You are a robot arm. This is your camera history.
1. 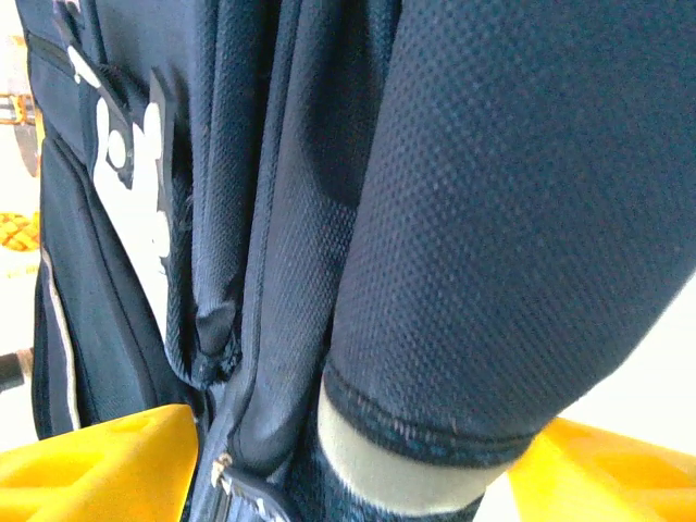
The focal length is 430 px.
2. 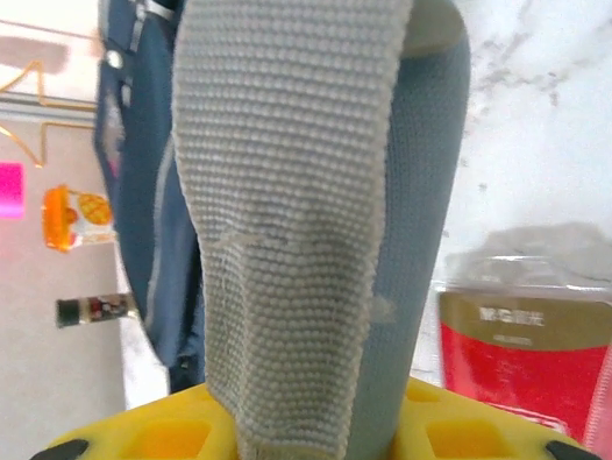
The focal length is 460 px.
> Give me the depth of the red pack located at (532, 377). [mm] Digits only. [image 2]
172
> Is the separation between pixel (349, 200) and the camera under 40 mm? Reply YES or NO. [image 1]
NO
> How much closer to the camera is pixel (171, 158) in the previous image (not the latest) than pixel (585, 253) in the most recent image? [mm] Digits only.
48
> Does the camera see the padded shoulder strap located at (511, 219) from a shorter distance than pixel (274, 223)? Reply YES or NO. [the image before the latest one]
YES
